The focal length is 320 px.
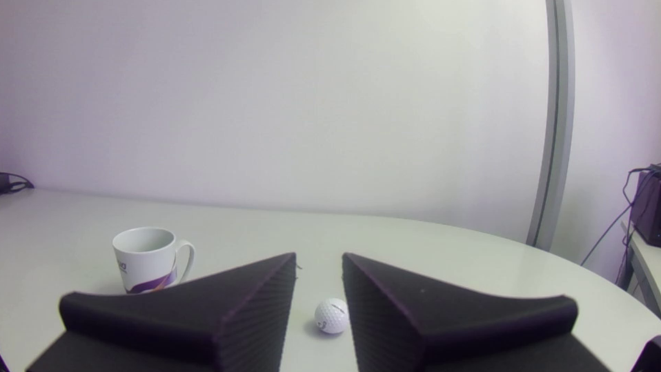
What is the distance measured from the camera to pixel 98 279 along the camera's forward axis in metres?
0.377

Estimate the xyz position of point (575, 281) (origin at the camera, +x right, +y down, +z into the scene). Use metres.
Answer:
(0.465, 0.184, 0.445)

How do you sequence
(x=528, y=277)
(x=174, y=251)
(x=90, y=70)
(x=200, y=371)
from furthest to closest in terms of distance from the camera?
(x=90, y=70) → (x=528, y=277) → (x=174, y=251) → (x=200, y=371)

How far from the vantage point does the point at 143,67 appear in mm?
696

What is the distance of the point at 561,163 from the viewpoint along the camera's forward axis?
1.810ft

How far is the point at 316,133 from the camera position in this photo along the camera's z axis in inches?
30.22

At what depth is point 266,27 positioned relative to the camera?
2.287 ft

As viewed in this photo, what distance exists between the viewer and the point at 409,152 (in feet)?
2.593

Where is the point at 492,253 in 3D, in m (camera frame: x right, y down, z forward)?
(0.340, 0.143, 0.589)

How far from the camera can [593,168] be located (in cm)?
84.7

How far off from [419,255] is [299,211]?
1.146 ft

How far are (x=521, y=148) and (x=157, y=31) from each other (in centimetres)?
107.2

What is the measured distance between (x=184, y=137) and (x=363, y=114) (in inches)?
18.21

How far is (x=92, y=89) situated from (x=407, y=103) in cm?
89.1

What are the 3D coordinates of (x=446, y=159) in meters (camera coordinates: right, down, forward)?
(0.307, -0.068, 0.800)

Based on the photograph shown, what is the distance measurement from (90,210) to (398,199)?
81.7 centimetres

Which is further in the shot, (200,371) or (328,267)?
(328,267)

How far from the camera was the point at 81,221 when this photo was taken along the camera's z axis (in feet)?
1.862

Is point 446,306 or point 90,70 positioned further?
point 90,70

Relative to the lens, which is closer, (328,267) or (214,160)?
(328,267)

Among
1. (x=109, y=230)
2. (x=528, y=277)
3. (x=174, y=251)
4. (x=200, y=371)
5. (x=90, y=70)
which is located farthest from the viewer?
(x=90, y=70)

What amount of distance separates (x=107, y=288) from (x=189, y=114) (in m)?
0.507

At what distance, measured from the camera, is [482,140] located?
793mm
